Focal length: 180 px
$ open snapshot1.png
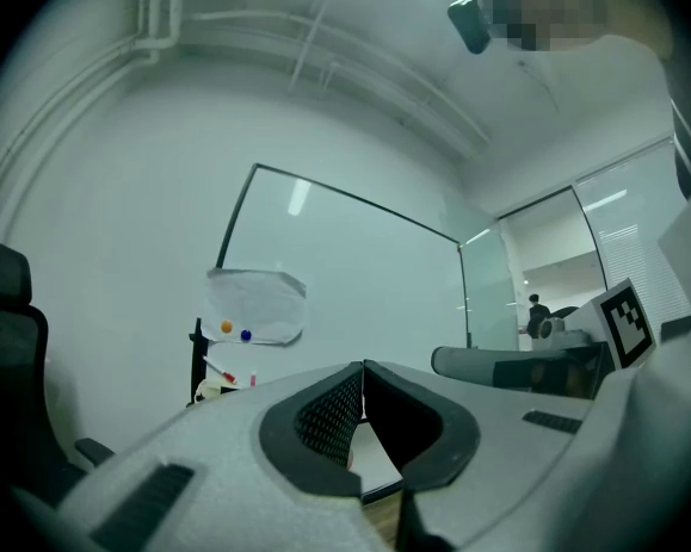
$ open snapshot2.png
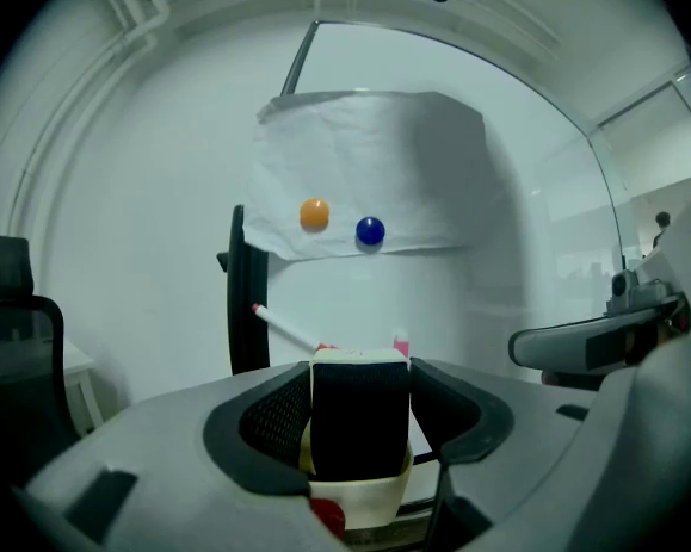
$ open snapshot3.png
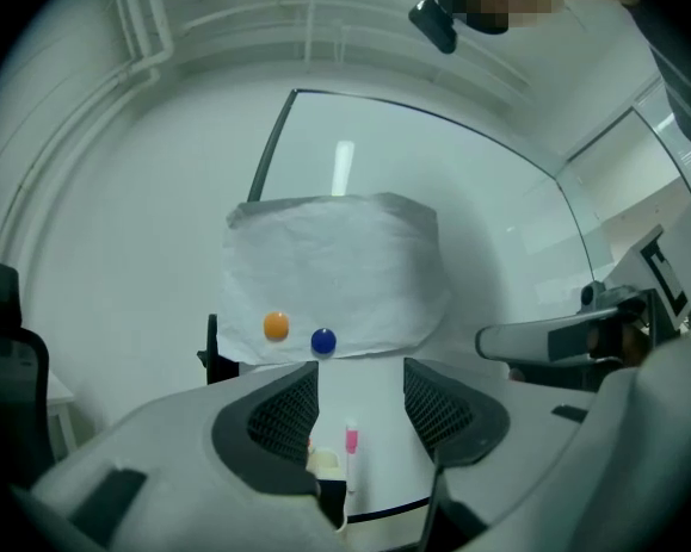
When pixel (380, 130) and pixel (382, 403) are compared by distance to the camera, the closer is pixel (382, 403).
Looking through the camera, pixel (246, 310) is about 0.21 meters away.
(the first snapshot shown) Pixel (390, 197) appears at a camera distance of 1.30 meters.
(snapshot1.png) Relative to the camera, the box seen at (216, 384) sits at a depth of 0.40 meters.
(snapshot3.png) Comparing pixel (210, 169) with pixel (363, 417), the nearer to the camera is pixel (363, 417).
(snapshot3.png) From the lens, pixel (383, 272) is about 0.23 meters away.
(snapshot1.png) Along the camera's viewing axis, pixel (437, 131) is 1.69 meters out.
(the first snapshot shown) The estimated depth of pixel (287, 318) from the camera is 0.52 meters.
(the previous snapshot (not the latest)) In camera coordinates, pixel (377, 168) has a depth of 0.18 meters.
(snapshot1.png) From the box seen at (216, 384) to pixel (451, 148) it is 3.17 meters.
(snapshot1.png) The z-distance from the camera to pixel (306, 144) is 1.10 meters.
